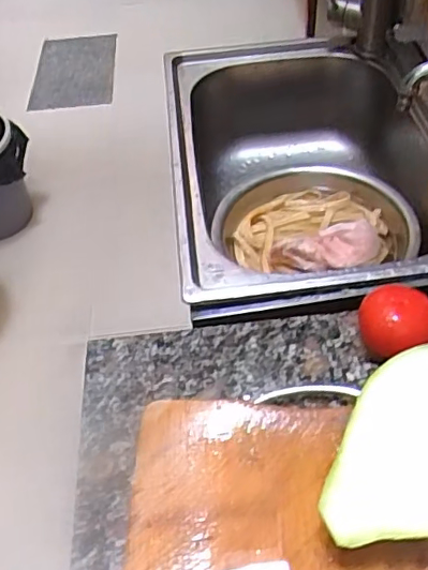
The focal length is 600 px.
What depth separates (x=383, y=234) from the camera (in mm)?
848

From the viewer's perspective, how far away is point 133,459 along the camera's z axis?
1.698 ft

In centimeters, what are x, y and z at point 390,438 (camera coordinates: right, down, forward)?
(12.6, 10.9, 42.6)

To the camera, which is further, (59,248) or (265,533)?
(59,248)

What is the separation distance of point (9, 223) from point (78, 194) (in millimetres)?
438

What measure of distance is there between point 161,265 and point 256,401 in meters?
1.606

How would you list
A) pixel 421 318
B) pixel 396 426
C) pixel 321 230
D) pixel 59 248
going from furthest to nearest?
1. pixel 59 248
2. pixel 321 230
3. pixel 421 318
4. pixel 396 426

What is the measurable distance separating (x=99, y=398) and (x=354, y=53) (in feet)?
2.192

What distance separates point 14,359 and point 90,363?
989mm

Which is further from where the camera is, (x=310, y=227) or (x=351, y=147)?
(x=351, y=147)

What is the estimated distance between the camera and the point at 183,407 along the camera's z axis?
52.3cm

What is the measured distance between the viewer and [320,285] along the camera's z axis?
2.052ft

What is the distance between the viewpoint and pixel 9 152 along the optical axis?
1.543 m

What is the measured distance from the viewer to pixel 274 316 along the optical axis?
2.007ft

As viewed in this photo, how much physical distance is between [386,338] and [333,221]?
1.162 feet

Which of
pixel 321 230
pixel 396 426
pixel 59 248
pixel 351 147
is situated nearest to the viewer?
pixel 396 426

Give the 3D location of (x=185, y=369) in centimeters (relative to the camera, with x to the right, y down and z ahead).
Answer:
(-2.7, 7.8, 56.4)

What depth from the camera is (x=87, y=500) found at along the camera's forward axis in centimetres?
50.2

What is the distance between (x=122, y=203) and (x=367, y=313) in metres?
1.668

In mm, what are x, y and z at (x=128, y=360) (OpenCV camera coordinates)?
(-81, 72, 579)

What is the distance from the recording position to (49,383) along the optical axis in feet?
4.812

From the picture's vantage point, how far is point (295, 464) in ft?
1.574

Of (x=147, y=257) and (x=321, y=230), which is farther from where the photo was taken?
(x=147, y=257)
